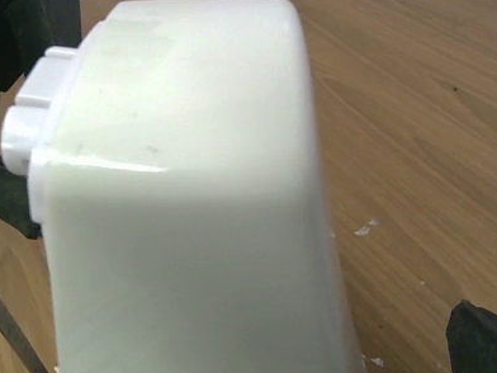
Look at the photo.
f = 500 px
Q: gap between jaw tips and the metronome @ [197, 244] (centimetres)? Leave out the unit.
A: 5.6
